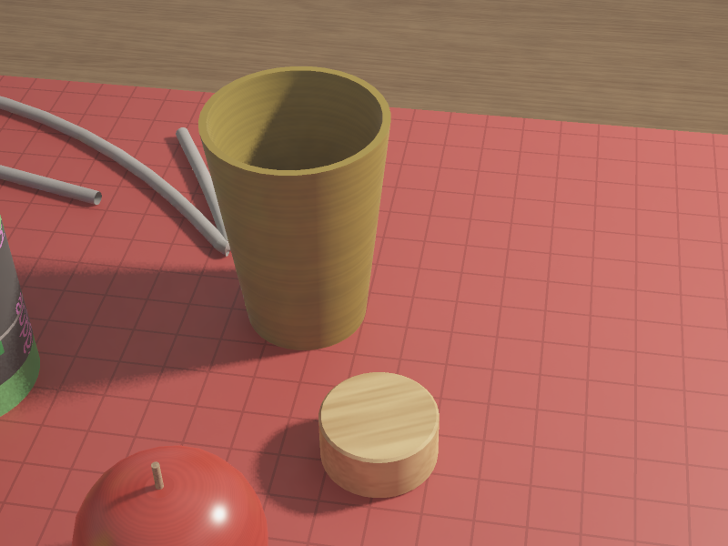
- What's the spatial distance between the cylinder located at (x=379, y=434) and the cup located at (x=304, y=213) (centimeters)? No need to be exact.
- 8 centimetres
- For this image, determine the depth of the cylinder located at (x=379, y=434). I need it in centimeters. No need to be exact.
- 43 centimetres
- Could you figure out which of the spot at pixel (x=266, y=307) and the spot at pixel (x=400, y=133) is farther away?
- The spot at pixel (x=400, y=133)
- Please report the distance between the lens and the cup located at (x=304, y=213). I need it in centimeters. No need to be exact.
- 43 centimetres
